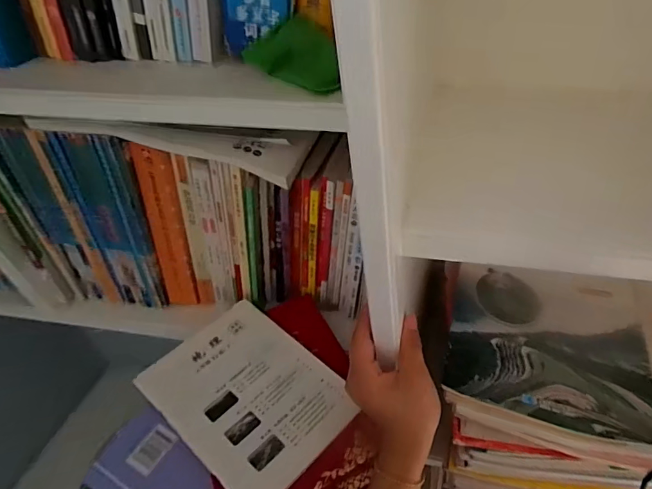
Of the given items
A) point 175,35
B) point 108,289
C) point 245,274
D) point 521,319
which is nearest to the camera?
point 175,35

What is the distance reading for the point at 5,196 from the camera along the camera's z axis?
0.567m

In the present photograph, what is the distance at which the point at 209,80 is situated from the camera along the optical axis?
0.432 metres

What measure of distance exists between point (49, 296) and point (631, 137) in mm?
743

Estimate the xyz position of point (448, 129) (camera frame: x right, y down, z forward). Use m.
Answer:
(0.127, -0.118, 0.451)

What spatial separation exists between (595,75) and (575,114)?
0.126 ft

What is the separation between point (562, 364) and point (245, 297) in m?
0.380

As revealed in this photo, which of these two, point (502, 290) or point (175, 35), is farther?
point (502, 290)

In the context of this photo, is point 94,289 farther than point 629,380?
Yes

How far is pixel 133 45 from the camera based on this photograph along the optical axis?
0.441 m

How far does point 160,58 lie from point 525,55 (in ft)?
1.119

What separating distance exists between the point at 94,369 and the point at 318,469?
960 millimetres

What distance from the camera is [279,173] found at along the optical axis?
1.438 ft

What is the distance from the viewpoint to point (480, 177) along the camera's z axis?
45.9 centimetres

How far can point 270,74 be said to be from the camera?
384mm

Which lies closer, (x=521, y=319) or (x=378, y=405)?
(x=378, y=405)

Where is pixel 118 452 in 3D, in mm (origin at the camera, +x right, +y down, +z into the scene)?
(-212, 219, 502)

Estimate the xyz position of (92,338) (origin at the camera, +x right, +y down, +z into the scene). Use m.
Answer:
(-0.553, 0.230, 1.185)

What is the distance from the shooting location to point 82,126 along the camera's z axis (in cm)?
47.2

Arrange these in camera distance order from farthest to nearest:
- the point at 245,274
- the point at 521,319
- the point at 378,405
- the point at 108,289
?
the point at 108,289, the point at 245,274, the point at 521,319, the point at 378,405

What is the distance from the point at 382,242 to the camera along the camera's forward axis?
0.297 m

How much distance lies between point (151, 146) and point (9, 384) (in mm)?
856

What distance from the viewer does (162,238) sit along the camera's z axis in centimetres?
56.7
